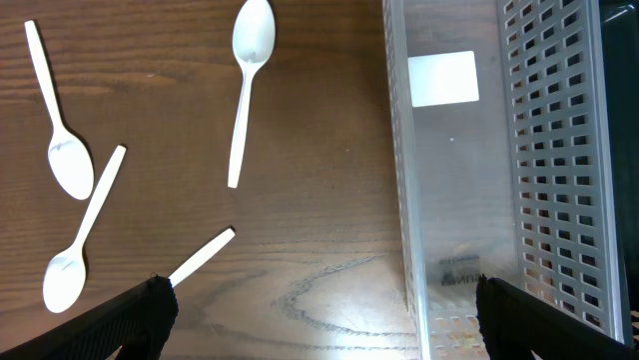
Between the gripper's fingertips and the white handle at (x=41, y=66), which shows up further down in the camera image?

the gripper's fingertips

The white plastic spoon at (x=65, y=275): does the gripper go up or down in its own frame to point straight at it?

down

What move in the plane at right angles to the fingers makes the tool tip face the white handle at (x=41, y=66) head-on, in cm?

left 26.0, up 3.6

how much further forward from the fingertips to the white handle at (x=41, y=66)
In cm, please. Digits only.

24.2

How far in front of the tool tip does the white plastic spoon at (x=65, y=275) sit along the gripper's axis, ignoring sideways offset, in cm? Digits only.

15.8

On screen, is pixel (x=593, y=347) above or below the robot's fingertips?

below

